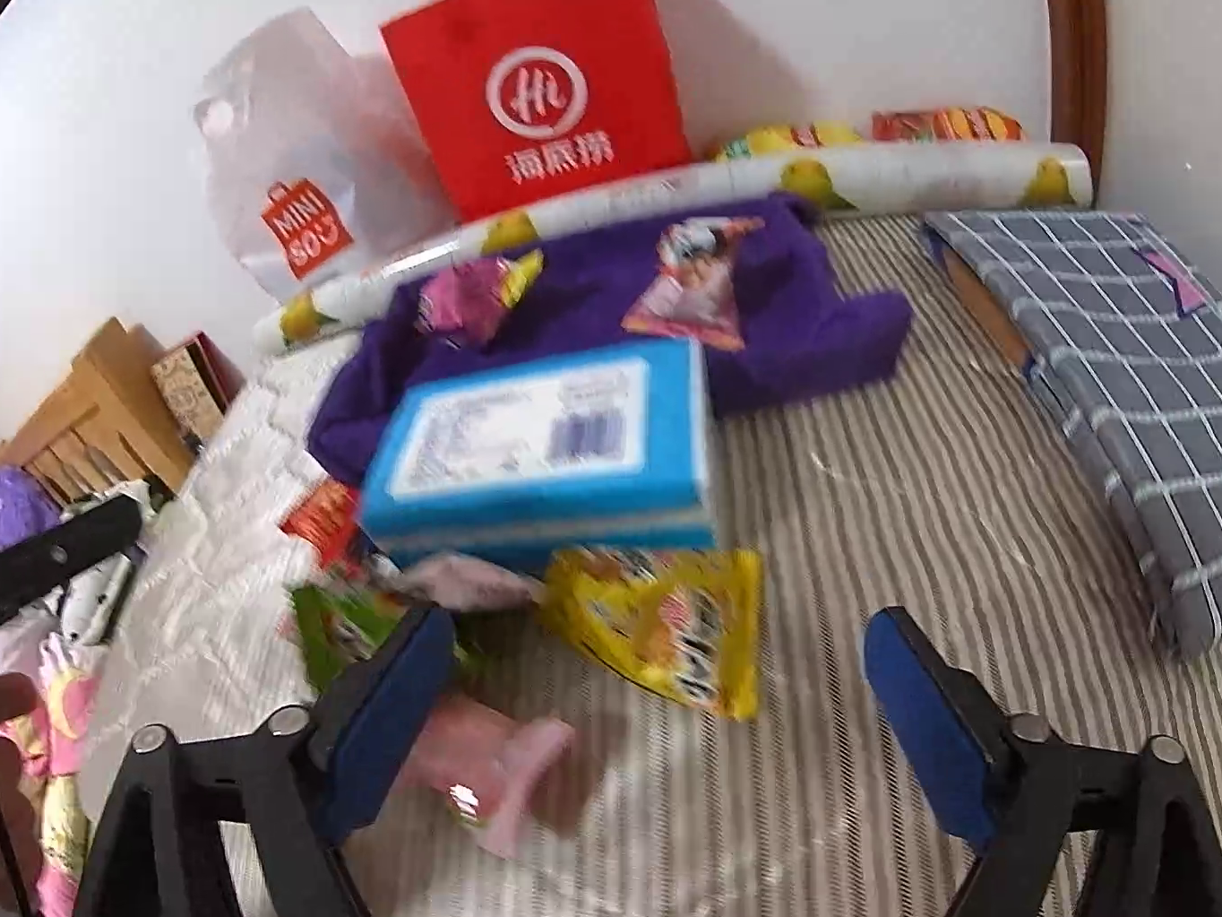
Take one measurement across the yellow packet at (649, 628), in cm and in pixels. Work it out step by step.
Actual size ≈ 4.8 cm
Opposite edges: (647, 688), (652, 551)
Size in the image = √((652 − 647)² + (688 − 551)²) = 137 px
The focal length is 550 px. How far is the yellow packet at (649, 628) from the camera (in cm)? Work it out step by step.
Distance from the camera = focal length × actual size / size in the image = 550 × 4.8 / 137 = 19.3 cm
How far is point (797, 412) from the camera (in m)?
0.28
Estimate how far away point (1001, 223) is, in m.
0.32
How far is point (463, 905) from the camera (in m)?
0.15
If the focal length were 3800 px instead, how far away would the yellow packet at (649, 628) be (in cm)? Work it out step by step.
Distance from the camera = focal length × actual size / size in the image = 3800 × 4.8 / 137 = 133.1 cm
